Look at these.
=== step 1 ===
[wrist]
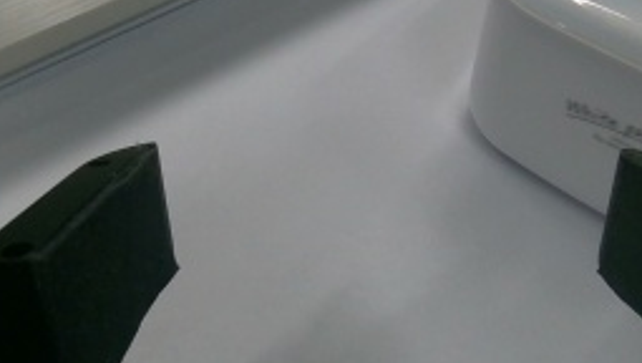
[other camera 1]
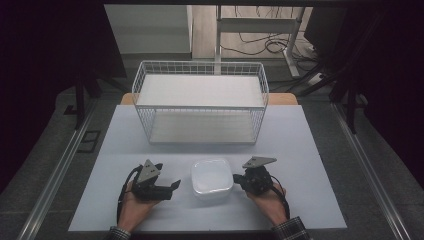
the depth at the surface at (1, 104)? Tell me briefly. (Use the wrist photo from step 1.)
196 millimetres, roughly.
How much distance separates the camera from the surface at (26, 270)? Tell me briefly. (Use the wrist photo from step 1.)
68 millimetres or so.
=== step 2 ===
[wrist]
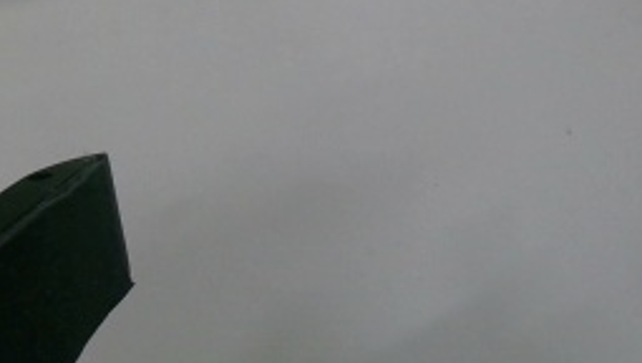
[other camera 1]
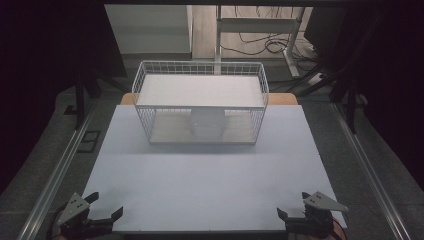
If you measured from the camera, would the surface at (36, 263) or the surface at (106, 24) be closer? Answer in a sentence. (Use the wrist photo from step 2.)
The surface at (36, 263) is closest.
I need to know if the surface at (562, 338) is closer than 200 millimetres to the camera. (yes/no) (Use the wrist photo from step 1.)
yes
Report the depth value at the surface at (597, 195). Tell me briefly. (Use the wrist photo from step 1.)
Somewhere near 156 millimetres.
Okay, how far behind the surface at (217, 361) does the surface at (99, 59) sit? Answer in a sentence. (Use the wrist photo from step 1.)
The surface at (99, 59) is 72 millimetres farther back.
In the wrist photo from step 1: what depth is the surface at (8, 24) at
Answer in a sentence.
The camera is 201 millimetres from the surface at (8, 24).
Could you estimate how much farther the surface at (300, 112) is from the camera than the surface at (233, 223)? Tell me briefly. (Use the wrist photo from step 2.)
Around 31 millimetres deeper.
